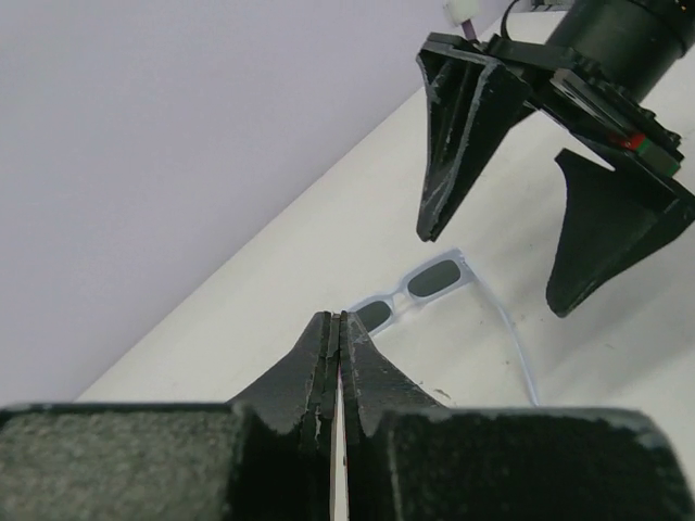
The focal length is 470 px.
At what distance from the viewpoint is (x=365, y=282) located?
52.4 cm

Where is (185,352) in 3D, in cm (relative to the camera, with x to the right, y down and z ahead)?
(-22.9, 13.2, 66.6)

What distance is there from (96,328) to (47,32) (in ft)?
1.390

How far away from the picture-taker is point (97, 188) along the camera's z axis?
654mm

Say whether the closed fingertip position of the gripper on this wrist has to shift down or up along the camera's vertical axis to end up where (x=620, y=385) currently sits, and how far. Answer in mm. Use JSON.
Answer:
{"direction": "down", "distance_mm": 57}

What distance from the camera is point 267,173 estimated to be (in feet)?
2.351

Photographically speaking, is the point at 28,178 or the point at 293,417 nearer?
the point at 293,417

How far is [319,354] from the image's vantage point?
10.3 centimetres

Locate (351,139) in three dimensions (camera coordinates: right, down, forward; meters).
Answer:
(0.007, -0.186, 0.734)

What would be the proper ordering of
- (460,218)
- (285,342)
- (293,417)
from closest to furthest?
1. (293,417)
2. (460,218)
3. (285,342)

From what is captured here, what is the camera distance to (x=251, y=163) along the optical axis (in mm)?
703

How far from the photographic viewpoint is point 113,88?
0.609m

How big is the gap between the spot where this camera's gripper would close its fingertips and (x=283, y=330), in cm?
42.0

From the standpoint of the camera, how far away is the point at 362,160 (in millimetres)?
726

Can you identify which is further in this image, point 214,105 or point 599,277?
point 214,105

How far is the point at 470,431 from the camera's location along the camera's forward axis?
0.032 m

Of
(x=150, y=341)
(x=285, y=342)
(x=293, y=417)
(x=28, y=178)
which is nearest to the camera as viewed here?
(x=293, y=417)

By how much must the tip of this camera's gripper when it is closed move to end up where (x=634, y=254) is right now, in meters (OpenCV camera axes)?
(0.139, -0.026, 0.077)

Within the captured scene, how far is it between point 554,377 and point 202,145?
21.62 inches

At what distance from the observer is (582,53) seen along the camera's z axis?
0.694 feet

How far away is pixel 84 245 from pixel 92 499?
0.749m

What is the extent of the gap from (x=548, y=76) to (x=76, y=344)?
778mm

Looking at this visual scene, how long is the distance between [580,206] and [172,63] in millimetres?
557

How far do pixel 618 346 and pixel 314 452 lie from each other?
308 mm

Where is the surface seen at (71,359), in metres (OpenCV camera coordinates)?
(-0.445, 0.161, 0.753)

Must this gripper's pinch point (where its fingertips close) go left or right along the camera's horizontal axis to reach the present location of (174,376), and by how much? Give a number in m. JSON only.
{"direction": "left", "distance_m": 0.236}
